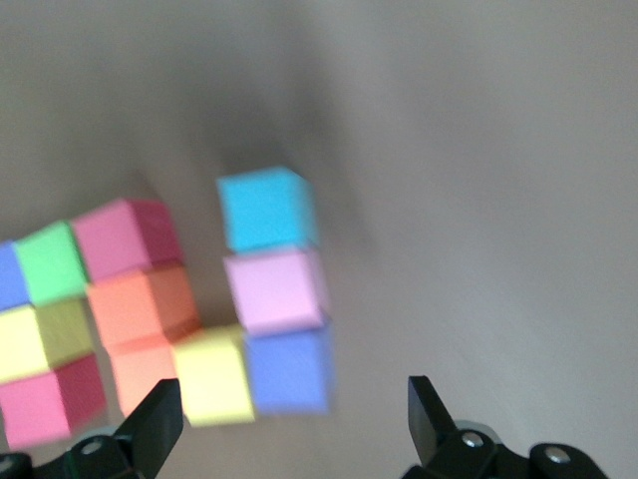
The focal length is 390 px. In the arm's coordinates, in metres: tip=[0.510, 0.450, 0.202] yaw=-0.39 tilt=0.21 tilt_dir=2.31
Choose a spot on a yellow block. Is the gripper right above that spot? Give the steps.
Yellow block: at (43, 338)
Spot straight below the gripper: (349, 298)
Gap right in the picture: about -0.286 m
Gap up in the picture: about -0.035 m
Picture right, in the arm's axes = (cos(yaw), sin(yaw)) = (cos(-0.39), sin(-0.39)) = (0.925, -0.380)
Picture up, in the arm's axes = (-sin(yaw), cos(yaw)) = (0.380, 0.925)
Move = gap right * picture right + gap up * picture up = -0.286 * (0.925, -0.380) + (-0.035) * (0.380, 0.925) = (-0.278, 0.076) m
New position = tip + move = (0.510, 0.450) + (-0.278, 0.076) = (0.232, 0.526) m
Distance to move = sqrt((-0.278)^2 + 0.076^2) = 0.288 m
Lined up (within 0.02 m)? 0.288 >= 0.02, so no
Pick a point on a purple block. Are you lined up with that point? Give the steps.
Purple block: at (277, 288)
Spot straight below the gripper: (349, 298)
Gap right in the picture: about -0.046 m
Gap up in the picture: about 0.020 m
Picture right, in the arm's axes = (cos(yaw), sin(yaw)) = (cos(-0.39), sin(-0.39)) = (0.925, -0.380)
Picture up, in the arm's axes = (-sin(yaw), cos(yaw)) = (0.380, 0.925)
Move = gap right * picture right + gap up * picture up = -0.046 * (0.925, -0.380) + 0.020 * (0.380, 0.925) = (-0.035, 0.036) m
New position = tip + move = (0.510, 0.450) + (-0.035, 0.036) = (0.475, 0.486) m
Distance to move = sqrt((-0.035)^2 + 0.036^2) = 0.050 m
Lined up (within 0.02 m)? 0.050 >= 0.02, so no
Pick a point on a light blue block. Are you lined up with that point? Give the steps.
Light blue block: at (266, 204)
Spot straight below the gripper: (349, 298)
Gap right in the picture: about -0.056 m
Gap up in the picture: about 0.085 m
Picture right, in the arm's axes = (cos(yaw), sin(yaw)) = (cos(-0.39), sin(-0.39)) = (0.925, -0.380)
Picture up, in the arm's axes = (-sin(yaw), cos(yaw)) = (0.380, 0.925)
Move = gap right * picture right + gap up * picture up = -0.056 * (0.925, -0.380) + 0.085 * (0.380, 0.925) = (-0.020, 0.100) m
New position = tip + move = (0.510, 0.450) + (-0.020, 0.100) = (0.490, 0.550) m
Distance to move = sqrt((-0.020)^2 + 0.100^2) = 0.102 m
Lined up (within 0.02 m)? 0.102 >= 0.02, so no
